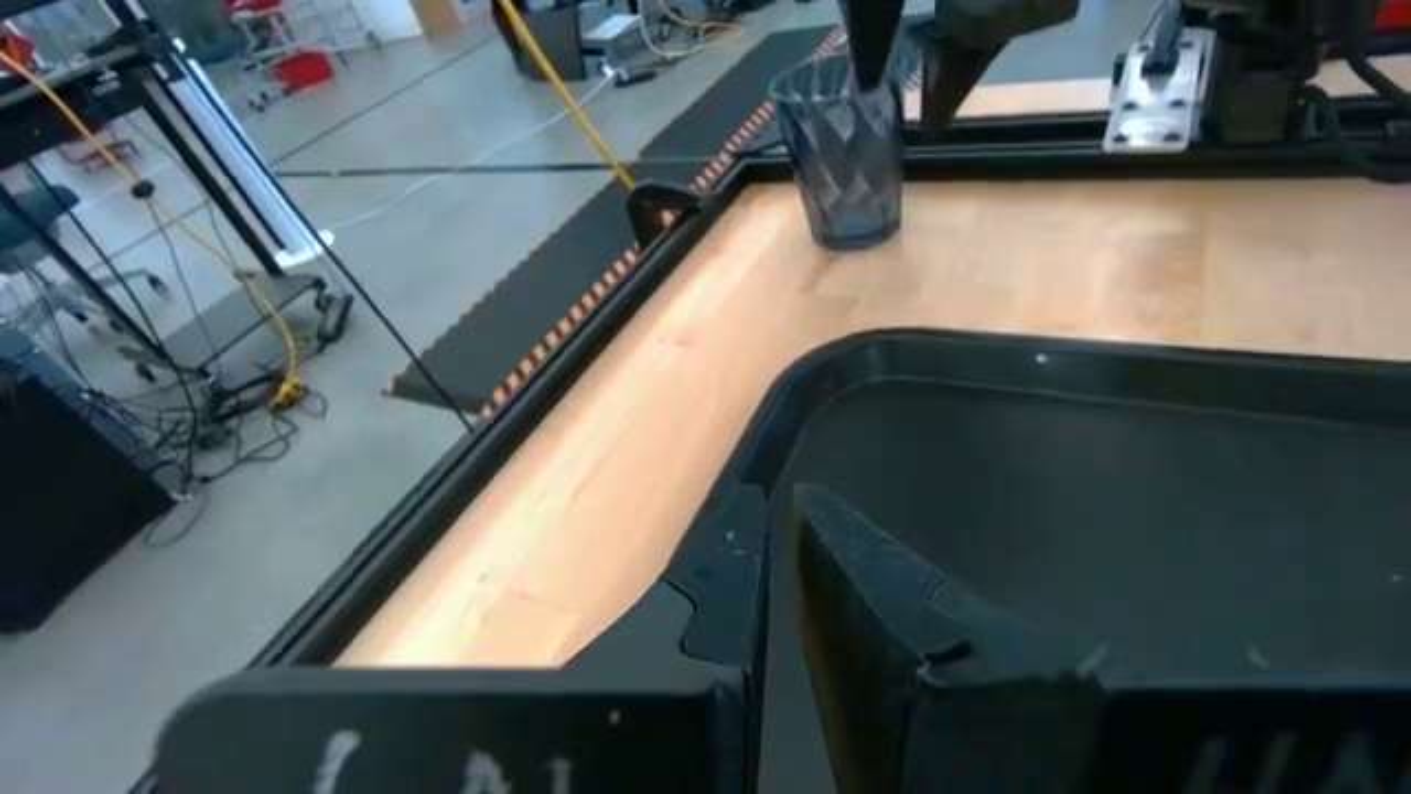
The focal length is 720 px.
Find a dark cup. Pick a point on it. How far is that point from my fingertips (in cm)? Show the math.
Where the fingertips would meet: pixel (777, 528), depth: about 11.0 cm
Dark cup: pixel (841, 120), depth: about 45.4 cm
Ahead = object depth - fingertip depth = 45.4 - 11.0 = 34.4 cm
Right of the fingertips: about 7.3 cm
Down from the fingertips: about -20.0 cm
Straight-line distance = sqrt(ahead^2 + right^2 + down^2) = sqrt(34.4^2 + 7.3^2 + (-20.0)^2) = 40.5 cm
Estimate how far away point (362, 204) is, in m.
3.631
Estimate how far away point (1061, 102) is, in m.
0.586
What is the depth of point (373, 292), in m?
2.791
